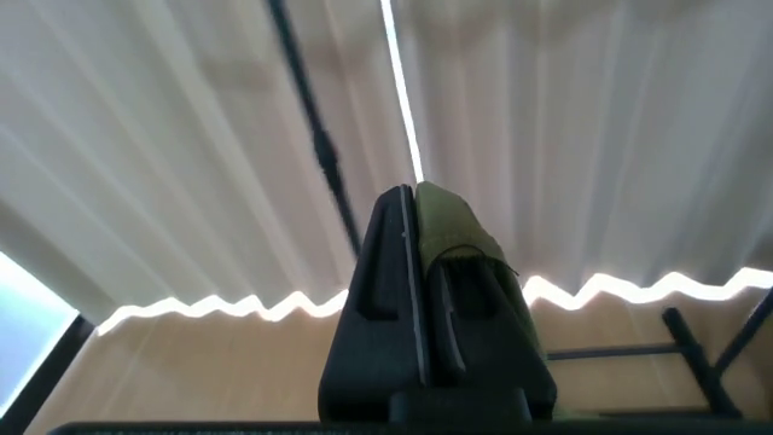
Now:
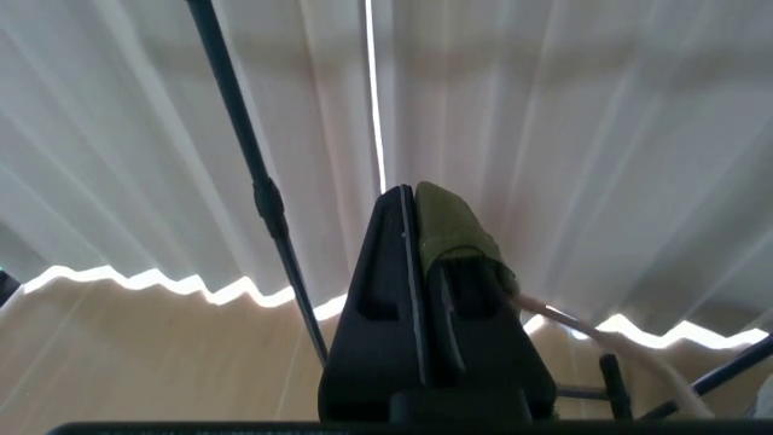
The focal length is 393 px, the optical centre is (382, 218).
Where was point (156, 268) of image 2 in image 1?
[215, 294]
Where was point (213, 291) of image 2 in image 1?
[269, 308]
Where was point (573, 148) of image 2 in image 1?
[587, 92]
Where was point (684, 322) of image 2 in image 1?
[743, 268]
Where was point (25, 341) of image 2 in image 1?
[104, 377]
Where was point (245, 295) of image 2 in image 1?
[299, 309]
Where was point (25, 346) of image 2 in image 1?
[105, 381]
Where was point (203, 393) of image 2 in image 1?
[272, 402]
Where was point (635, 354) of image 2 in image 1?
[698, 307]
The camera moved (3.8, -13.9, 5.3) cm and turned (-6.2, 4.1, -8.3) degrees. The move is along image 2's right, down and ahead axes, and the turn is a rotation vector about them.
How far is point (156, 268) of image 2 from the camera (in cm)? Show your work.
Match in image 1: (215, 294)
Lens distortion: small
Corrected for the turn = (215, 294) rotated by (6.2, -4.1, 8.3) degrees = (177, 225)
Disparity in y = 225 − 268 = -43 px
Pixels from centre = 225 − 218 = 7 px
Depth = (focal length × move down − pixels from centre × move ahead) ÷ disparity = (393 × (-13.9) − 7 × 5.3) ÷ (-43) = (-5462.7 − 37.1) ÷ (-43) = -5499.8 ÷ (-43) = 127.9 cm
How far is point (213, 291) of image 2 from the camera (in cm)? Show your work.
Match in image 1: (269, 308)
Lens distortion: small
Corrected for the turn = (269, 308) rotated by (6.2, -4.1, 8.3) degrees = (231, 247)
Disparity in y = 247 − 291 = -44 px
Pixels from centre = 247 − 218 = 29 px
Depth = (focal length × move down − pixels from centre × move ahead) ÷ disparity = (393 × (-13.9) − 29 × 5.3) ÷ (-44) = (-5462.7 − 153.7) ÷ (-44) = -5616.4 ÷ (-44) = 127.6 cm
